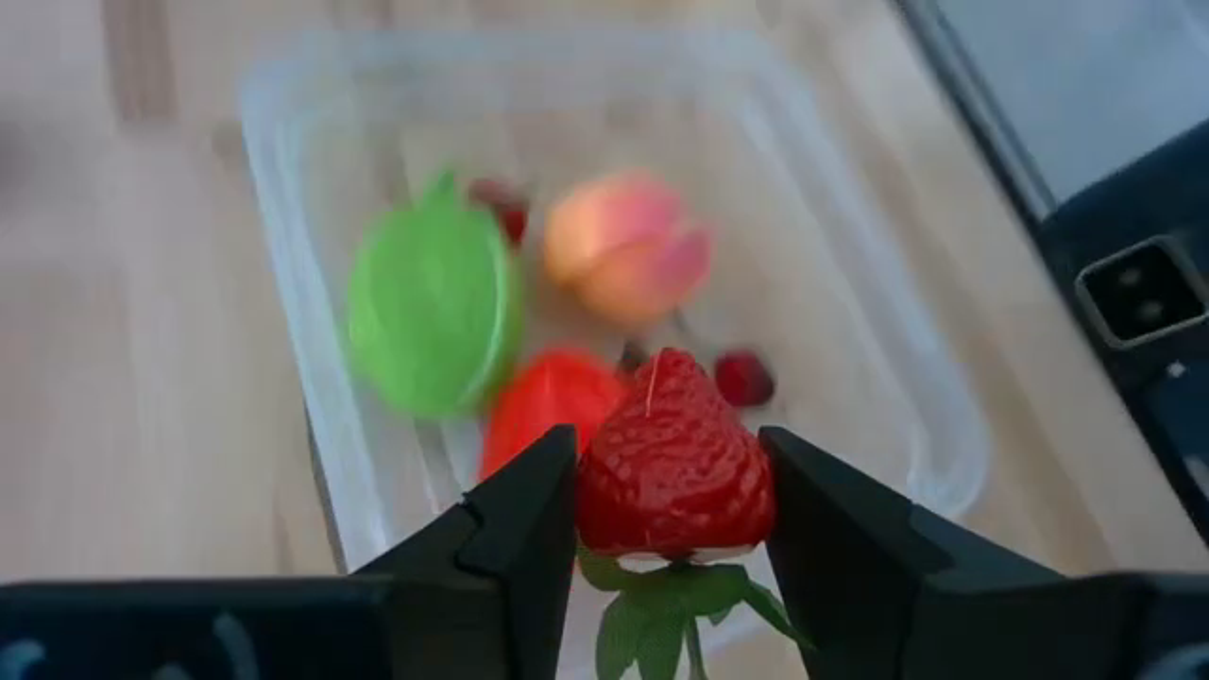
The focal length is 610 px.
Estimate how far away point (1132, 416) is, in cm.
30.4
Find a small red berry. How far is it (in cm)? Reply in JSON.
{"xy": [514, 210], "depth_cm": 21.7}
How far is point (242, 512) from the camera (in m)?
0.169
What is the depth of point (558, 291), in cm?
22.2
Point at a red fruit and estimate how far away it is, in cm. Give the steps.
Pixel: (673, 480)
Edge pixels: (584, 454), (764, 454)
Size in the image = 764 - 584 = 180 px
Real size: about 2.7 cm
Distance = focal length * real size / size in the image = 610 * 2.7 / 180 = 9.2 cm
